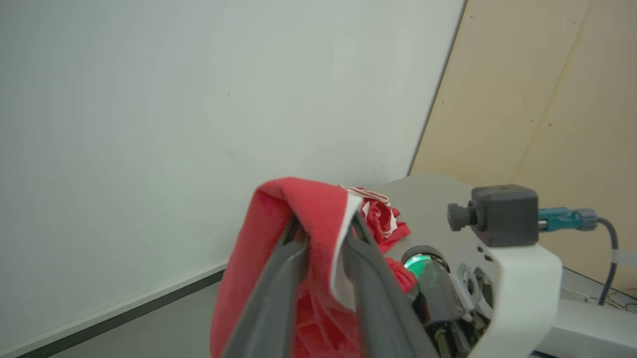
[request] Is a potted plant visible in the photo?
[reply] No, there is no potted plant visible in the photo.
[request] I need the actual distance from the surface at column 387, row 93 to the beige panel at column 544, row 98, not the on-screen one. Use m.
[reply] 0.751m.
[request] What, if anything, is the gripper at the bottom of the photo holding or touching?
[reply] A red and white cloth
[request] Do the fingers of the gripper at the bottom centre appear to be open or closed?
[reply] Mostly closed
